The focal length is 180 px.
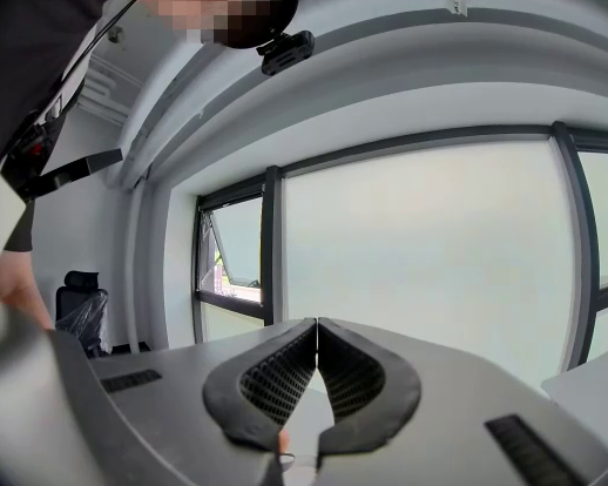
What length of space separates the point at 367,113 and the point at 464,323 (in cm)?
97.8

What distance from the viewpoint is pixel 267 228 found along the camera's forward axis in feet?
3.326

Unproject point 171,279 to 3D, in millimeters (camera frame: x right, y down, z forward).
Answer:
(-1050, 312, 1251)

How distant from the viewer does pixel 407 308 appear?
710 mm

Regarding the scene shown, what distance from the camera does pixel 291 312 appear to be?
1.011 meters

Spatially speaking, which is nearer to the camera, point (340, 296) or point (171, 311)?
point (340, 296)

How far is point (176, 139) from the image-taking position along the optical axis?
1054mm

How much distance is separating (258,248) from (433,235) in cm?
111.2

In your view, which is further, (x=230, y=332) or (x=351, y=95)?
(x=230, y=332)

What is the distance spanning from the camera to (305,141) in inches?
30.11

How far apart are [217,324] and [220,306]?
0.876 feet

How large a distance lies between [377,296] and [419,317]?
0.216 meters

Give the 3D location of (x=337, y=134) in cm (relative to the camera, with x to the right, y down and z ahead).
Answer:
(14.8, -49.1, 70.7)

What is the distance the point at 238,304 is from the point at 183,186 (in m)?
1.004

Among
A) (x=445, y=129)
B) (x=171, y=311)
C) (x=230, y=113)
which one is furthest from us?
(x=171, y=311)

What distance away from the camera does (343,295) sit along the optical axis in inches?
34.11

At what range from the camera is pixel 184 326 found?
129.6 centimetres

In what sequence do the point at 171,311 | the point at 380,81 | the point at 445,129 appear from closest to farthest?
the point at 380,81, the point at 445,129, the point at 171,311

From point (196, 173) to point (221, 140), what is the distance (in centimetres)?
28.9

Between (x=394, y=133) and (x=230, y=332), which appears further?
(x=230, y=332)

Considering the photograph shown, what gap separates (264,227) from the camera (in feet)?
3.358

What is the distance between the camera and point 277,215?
101.8cm

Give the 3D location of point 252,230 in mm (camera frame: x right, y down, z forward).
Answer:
(-381, -88, 1301)
